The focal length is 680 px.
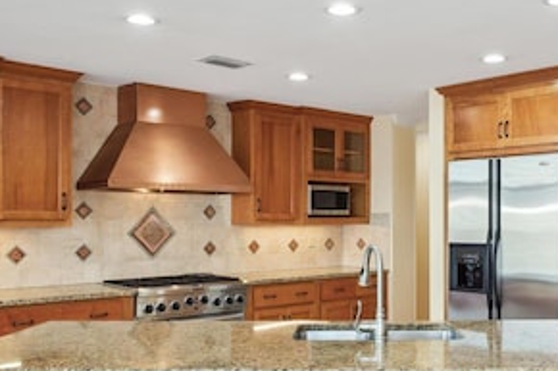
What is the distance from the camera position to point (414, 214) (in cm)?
664

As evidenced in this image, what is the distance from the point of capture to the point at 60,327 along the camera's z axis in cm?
304

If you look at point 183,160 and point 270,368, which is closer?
point 270,368

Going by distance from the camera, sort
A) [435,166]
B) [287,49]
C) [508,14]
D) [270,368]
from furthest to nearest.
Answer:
[435,166] > [287,49] > [508,14] > [270,368]

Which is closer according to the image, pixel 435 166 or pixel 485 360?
pixel 485 360

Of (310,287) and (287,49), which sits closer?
(287,49)

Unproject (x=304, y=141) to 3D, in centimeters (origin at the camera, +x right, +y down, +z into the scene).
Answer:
(24, -38, 595)

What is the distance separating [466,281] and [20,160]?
9.88 feet

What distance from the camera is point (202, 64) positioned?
175 inches

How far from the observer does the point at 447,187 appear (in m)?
4.73

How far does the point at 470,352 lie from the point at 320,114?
3917mm

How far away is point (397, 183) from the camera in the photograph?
6.38m

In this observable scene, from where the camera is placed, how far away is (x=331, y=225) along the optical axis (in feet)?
21.3

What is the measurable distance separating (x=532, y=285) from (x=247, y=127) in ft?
8.68

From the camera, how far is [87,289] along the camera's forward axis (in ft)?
15.2

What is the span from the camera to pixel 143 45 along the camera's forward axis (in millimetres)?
3995

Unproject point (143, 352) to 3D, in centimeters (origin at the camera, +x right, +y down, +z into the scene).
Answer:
(-48, 60, 248)

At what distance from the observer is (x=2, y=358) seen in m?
2.44

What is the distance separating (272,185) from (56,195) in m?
1.77

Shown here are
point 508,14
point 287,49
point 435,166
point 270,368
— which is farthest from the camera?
point 435,166

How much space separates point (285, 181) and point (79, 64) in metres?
2.01

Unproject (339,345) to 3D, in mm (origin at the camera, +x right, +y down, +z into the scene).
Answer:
(232, 606, 2544)

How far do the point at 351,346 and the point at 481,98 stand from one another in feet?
8.74
